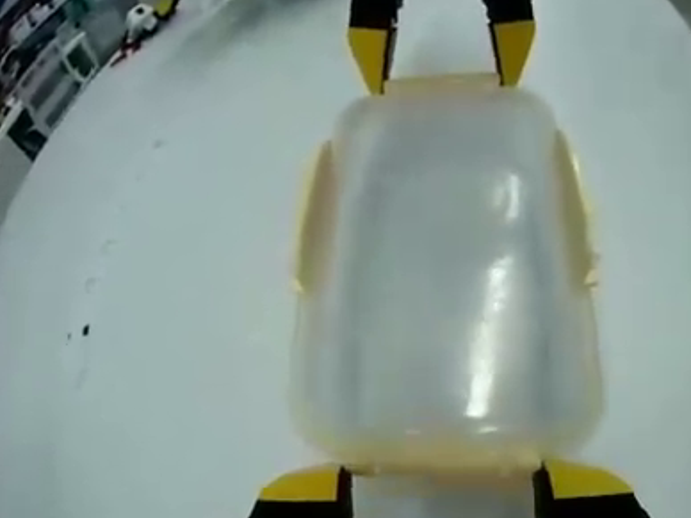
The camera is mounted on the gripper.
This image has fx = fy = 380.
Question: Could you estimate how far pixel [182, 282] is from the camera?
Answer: 27 centimetres

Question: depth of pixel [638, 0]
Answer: 31 centimetres

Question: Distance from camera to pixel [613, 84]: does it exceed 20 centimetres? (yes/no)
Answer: yes

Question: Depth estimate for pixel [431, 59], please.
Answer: 31 centimetres

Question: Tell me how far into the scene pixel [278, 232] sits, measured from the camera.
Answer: 26 centimetres

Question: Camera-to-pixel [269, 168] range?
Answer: 29 centimetres

